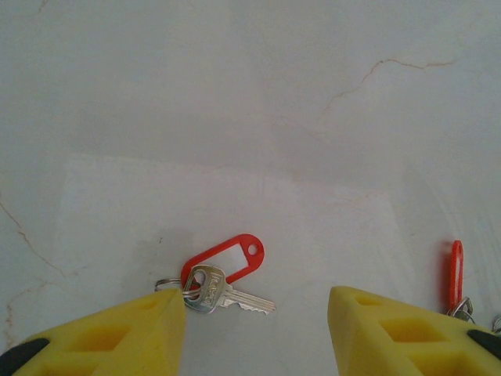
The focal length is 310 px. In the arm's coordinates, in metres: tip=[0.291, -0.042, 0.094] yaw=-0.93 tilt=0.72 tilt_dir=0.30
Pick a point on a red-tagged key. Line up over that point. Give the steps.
Red-tagged key: at (223, 290)
Spot straight below the gripper: (215, 283)
Offset right in the picture ~ 0.005 m
Offset up in the picture ~ -0.004 m
Picture right, in the arm's axes = (cos(yaw), sin(yaw)) = (cos(-0.93), sin(-0.93)) = (0.598, -0.802)
Picture up, in the arm's axes = (-sin(yaw), cos(yaw)) = (0.802, 0.598)
Move = offset right * picture right + offset up * picture up = 0.005 * (0.598, -0.802) + (-0.004) * (0.802, 0.598) = (0.000, -0.006) m
New position = tip + move = (0.291, -0.042) + (0.000, -0.006) = (0.291, -0.048) m
Distance to move = sqrt(0.000**2 + (-0.006)**2) = 0.006 m
Lined up already (within 0.02 m)? 0.006 < 0.02, so yes
